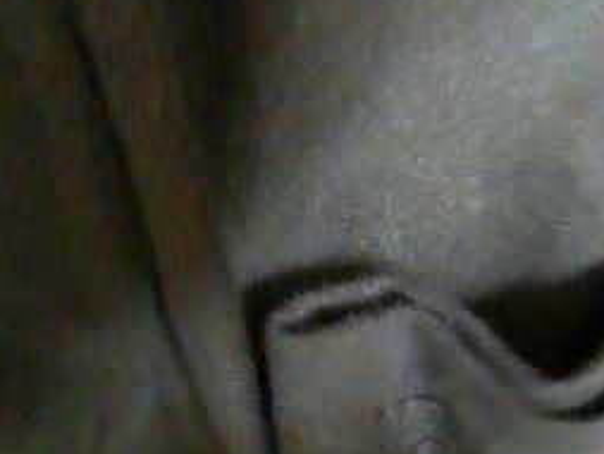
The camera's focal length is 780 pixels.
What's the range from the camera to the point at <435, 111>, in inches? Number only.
3.3

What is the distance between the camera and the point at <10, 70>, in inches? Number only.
3.3

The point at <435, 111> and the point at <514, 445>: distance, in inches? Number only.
1.8

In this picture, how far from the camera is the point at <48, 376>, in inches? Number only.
3.7

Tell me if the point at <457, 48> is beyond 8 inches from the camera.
nope

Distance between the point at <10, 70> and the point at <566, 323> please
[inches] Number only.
2.7

